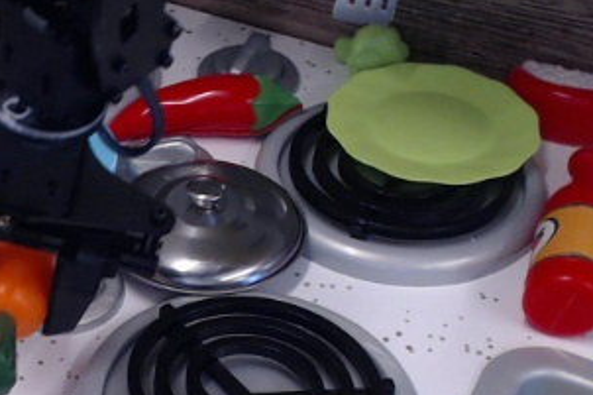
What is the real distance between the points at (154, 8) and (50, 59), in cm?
3.3
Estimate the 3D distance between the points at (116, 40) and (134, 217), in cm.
8.4
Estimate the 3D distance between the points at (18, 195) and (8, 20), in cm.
6.7
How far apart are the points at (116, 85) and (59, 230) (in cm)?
7.9
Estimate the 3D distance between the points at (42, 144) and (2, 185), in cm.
3.5
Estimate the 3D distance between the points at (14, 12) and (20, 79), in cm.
2.3
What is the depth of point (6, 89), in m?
0.370
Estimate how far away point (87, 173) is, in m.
0.418
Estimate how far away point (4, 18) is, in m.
0.351
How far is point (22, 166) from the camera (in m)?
0.388
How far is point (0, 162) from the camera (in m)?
0.388
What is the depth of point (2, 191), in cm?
40.0
